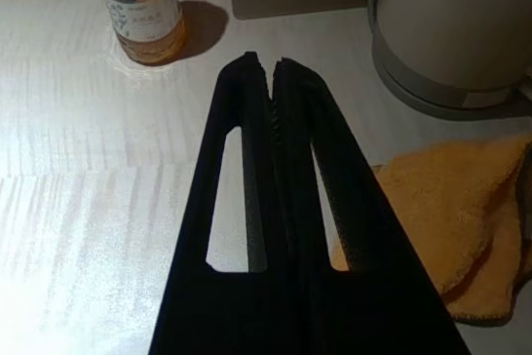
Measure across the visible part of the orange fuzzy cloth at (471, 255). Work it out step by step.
Real size ≈ 12.5 cm
Opposite edges: (461, 141), (477, 322)
Apparent size = √((477 − 461)² + (322 − 141)²) = 182 px
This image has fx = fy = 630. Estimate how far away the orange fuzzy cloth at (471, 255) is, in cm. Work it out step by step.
Distance from the camera = focal length × real size ÷ apparent size = 630 × 12.5 ÷ 182 = 43.3 cm
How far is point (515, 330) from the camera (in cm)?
43.8
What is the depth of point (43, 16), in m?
0.645
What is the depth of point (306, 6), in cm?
61.4
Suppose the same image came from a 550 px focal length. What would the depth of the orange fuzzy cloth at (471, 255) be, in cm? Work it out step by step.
Distance from the camera = focal length × real size ÷ apparent size = 550 × 12.5 ÷ 182 = 37.8 cm
